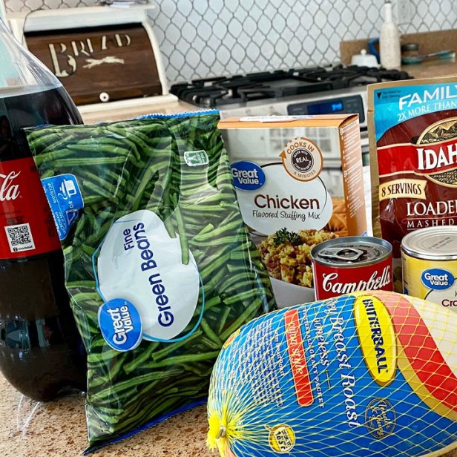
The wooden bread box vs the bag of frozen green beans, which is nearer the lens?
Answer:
the bag of frozen green beans
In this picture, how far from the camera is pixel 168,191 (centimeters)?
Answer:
roughly 76.9cm
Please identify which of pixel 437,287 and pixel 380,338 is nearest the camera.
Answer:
pixel 380,338
